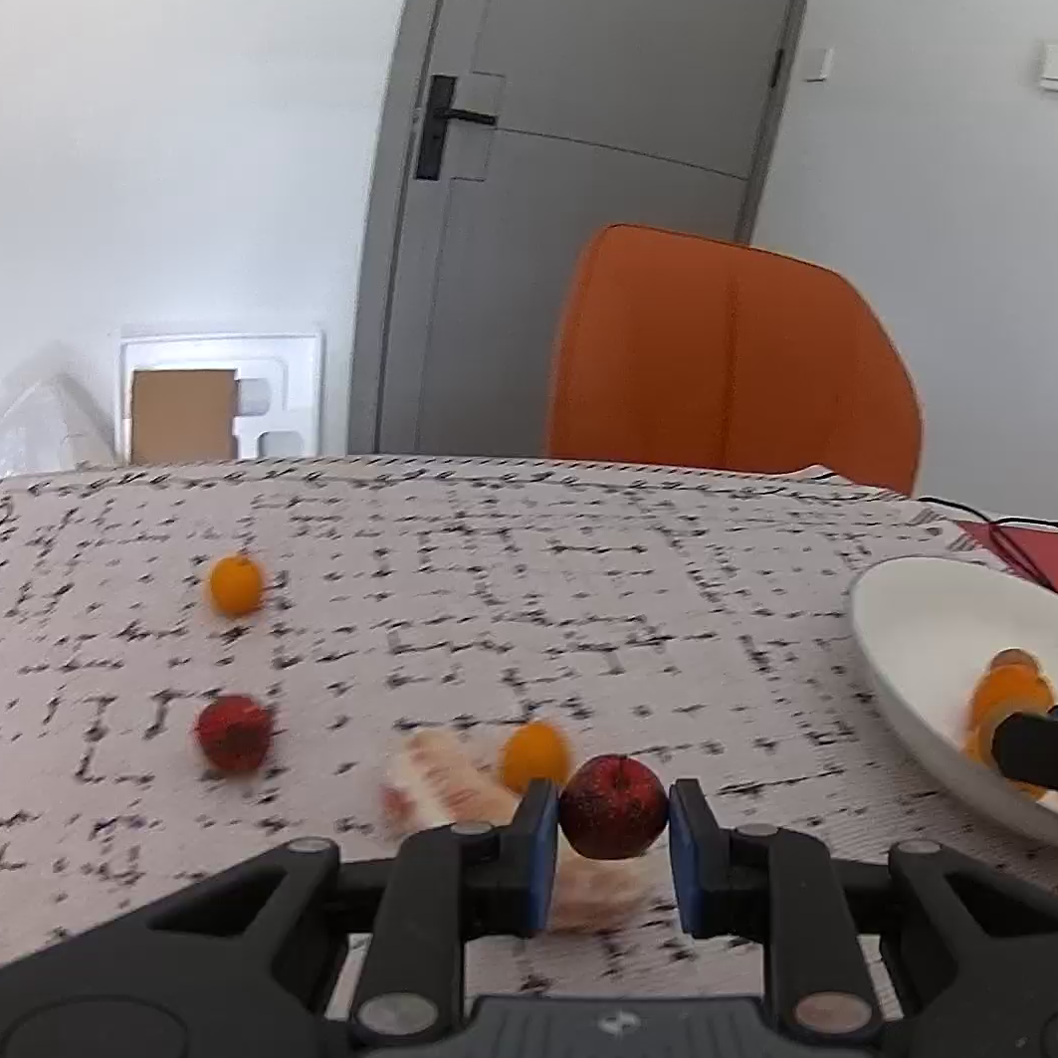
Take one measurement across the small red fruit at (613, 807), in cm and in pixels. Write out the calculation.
Actual size ≈ 2.1 cm
Edges: (613, 755), (613, 859)
Size in the image = 859 - 755 = 104 px
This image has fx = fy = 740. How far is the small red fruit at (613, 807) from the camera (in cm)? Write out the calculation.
Depth = focal length * actual size / size in the image = 740 * 2.1 / 104 = 14.9 cm
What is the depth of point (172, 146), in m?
1.066
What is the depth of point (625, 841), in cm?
13.9
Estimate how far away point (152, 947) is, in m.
0.061
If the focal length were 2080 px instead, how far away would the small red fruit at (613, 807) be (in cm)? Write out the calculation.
Depth = focal length * actual size / size in the image = 2080 * 2.1 / 104 = 42.0 cm
